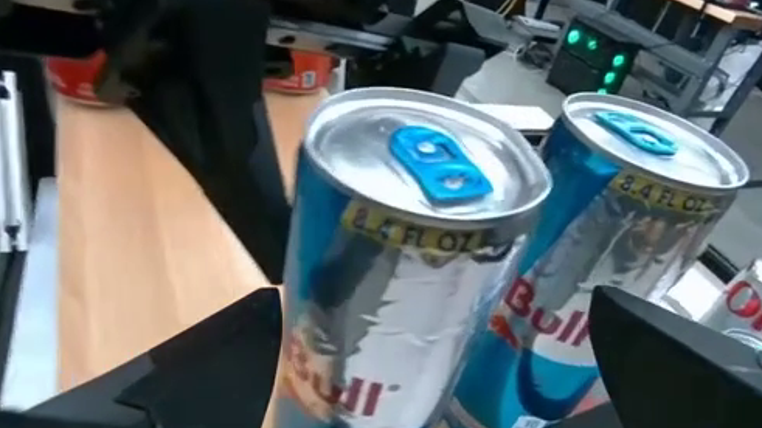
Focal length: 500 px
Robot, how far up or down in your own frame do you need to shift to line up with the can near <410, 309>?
up 4 millimetres
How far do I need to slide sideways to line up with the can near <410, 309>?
left 7 millimetres
